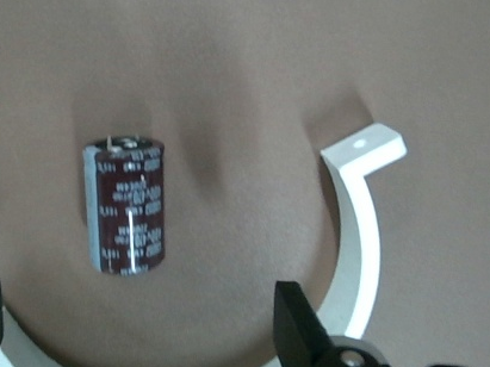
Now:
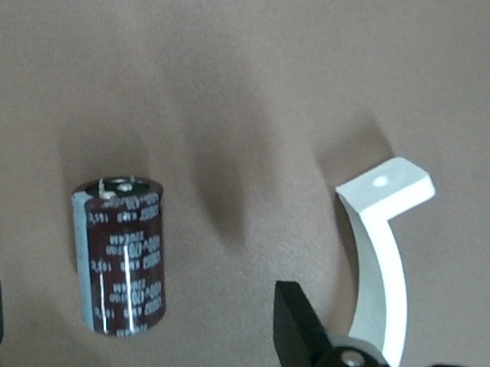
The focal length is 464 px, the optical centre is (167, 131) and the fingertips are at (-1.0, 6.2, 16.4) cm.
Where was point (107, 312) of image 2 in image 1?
[113, 253]
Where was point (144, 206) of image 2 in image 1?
[148, 158]
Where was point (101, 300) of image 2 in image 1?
[108, 242]
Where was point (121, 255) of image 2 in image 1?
[125, 201]
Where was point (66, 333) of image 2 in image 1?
[74, 278]
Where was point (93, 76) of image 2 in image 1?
[103, 45]
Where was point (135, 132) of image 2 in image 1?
[140, 96]
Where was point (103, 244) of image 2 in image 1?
[110, 191]
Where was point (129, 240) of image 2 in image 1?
[133, 188]
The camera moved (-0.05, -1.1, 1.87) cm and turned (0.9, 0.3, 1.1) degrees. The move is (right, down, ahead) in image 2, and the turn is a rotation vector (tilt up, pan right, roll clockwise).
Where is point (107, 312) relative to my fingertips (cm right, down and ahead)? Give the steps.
In image 1: (113, 253)
Lens distortion: small
Corrected for the turn = (113, 253) rotated by (-0.9, -0.3, -1.1) degrees = (113, 262)
Disparity in y = 262 - 312 = -50 px
Pixels from centre = 262 - 131 = 131 px
Depth = (focal length * move down - pixels from centre * move ahead) / disparity = (464 * (-1.1) - 131 * 1.87) / (-50) = (-510.4 - 244.97) / (-50) = -755.37 / (-50) = 15.1 cm
Right of the camera = (x - centre x) * depth / focal length = (107 - 167) * 15.1 / 464 = -2.0 cm
Down from the camera = (y - centre y) * depth / focal length = (312 - 131) * 15.1 / 464 = 5.9 cm
Offset = (right, down, depth) - fingertips = (-2.0, 5.9, 15.1) - (-1.0, 6.2, 16.4) = (-1.0, -0.3, -1.3) cm
Between the fingers? yes
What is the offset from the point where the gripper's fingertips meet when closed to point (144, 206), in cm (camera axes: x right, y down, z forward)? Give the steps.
In image 1: (148, 158)
Lens distortion: small
Corrected for the turn = (148, 158) rotated by (-0.9, -0.3, -1.1) degrees = (146, 166)
Disparity in y = 166 - 206 = -40 px
Pixels from centre = 166 - 131 = 35 px
Depth = (focal length * move down - pixels from centre * move ahead) / disparity = (464 * (-1.1) - 35 * 1.87) / (-40) = (-510.4 - 65.45) / (-40) = -575.85 / (-40) = 14.4 cm
Right of the camera = (x - centre x) * depth / focal length = (144 - 167) * 14.4 / 464 = -0.7 cm
Down from the camera = (y - centre y) * depth / focal length = (206 - 131) * 14.4 / 464 = 2.3 cm
Offset = (right, down, depth) - fingertips = (-0.7, 2.3, 14.4) - (-1.0, 6.2, 16.4) = (0.3, -3.9, -2.0) cm
Between the fingers? no
